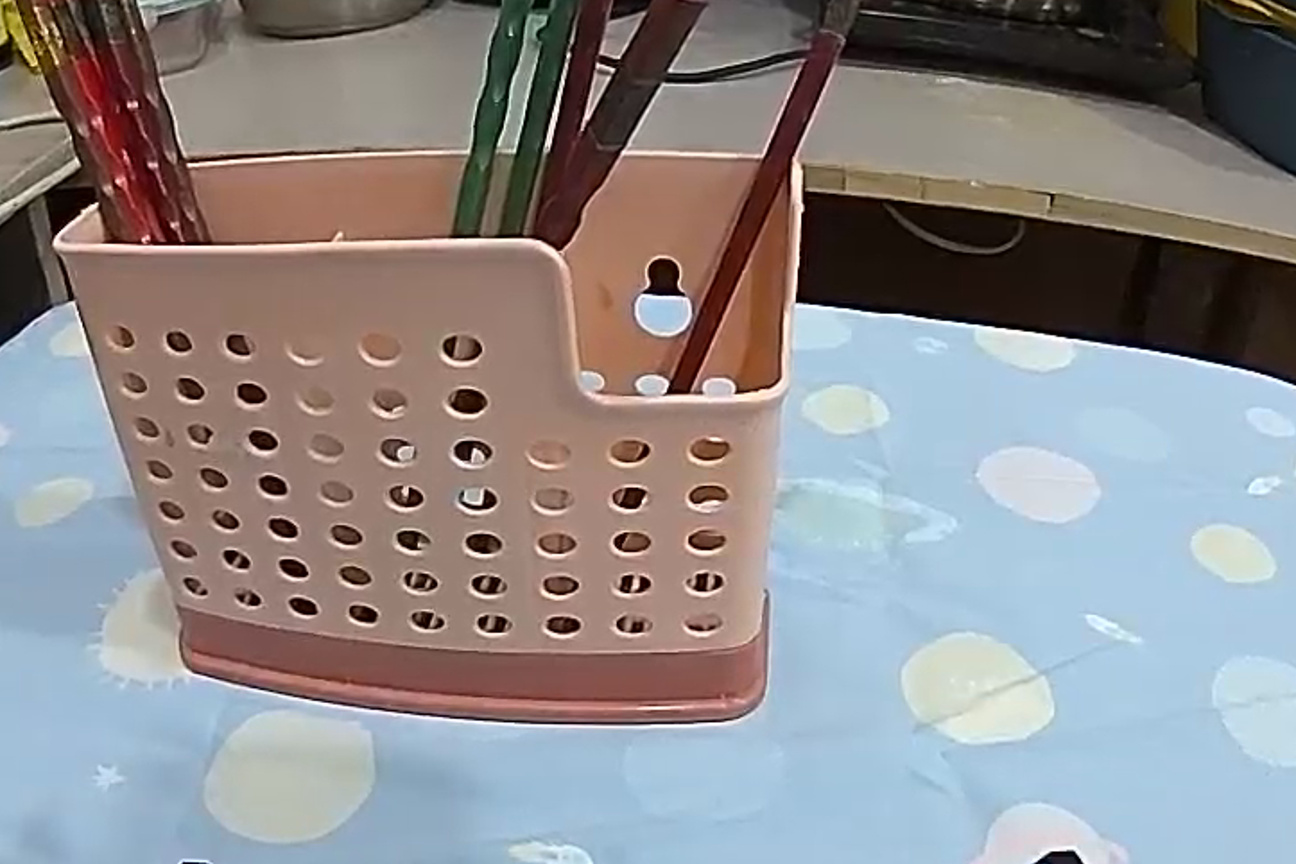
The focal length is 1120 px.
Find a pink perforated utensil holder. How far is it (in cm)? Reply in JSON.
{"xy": [418, 470], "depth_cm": 27.1}
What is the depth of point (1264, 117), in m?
0.61
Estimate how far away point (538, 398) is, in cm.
25.4
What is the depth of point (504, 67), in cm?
26.4
